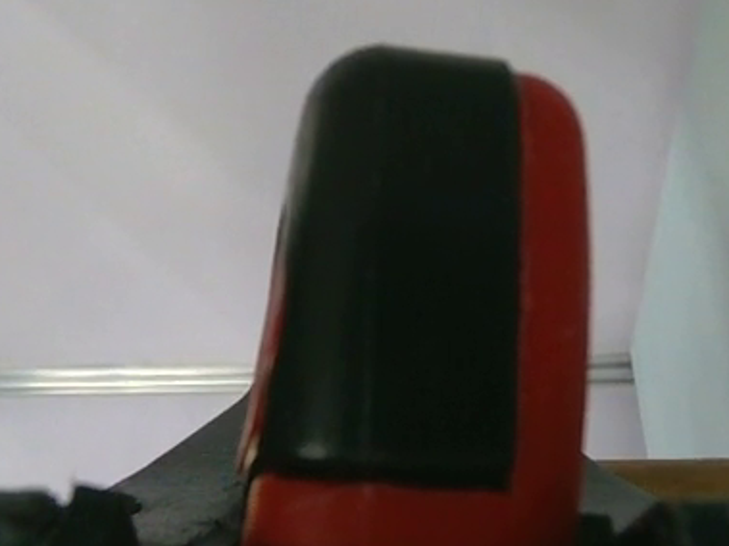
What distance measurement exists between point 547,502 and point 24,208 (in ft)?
2.999

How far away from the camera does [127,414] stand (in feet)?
3.626

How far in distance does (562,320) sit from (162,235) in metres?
0.877

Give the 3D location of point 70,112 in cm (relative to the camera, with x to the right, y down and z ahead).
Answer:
(-27.6, -15.1, 77.7)

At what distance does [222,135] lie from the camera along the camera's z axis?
78.7cm

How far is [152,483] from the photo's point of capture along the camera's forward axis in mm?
85

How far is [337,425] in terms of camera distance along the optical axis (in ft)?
0.199

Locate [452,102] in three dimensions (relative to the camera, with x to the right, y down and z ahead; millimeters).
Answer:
(7, -14, 69)

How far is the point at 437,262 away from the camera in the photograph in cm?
6.4

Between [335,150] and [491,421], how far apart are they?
25 millimetres

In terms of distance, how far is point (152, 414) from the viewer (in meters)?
1.101

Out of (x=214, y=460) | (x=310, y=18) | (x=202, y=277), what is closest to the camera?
(x=214, y=460)

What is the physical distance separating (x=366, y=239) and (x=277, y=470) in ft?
0.061

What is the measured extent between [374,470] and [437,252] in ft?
0.056

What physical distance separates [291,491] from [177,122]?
2.467ft

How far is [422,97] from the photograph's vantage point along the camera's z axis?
69mm

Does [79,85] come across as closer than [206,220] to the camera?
Yes

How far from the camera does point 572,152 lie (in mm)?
69

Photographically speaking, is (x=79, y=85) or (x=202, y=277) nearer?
(x=79, y=85)

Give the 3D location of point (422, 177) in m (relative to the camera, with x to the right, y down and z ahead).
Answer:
(0.005, -0.008, 0.066)

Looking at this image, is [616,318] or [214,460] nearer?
[214,460]

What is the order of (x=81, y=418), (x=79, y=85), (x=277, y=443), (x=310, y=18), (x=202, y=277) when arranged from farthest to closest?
1. (x=81, y=418)
2. (x=202, y=277)
3. (x=79, y=85)
4. (x=310, y=18)
5. (x=277, y=443)

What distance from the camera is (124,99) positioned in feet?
2.498
